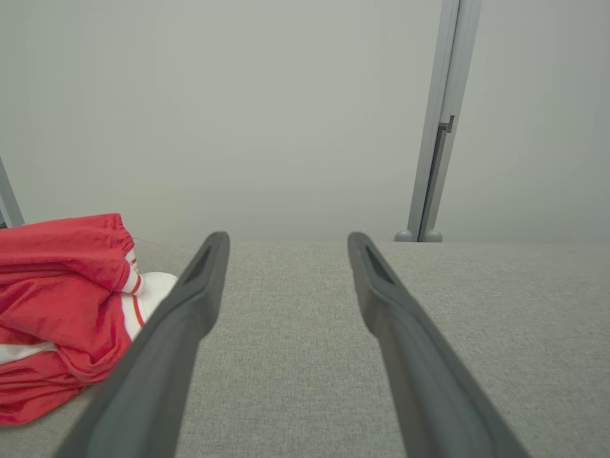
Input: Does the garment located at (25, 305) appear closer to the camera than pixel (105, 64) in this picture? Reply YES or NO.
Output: YES
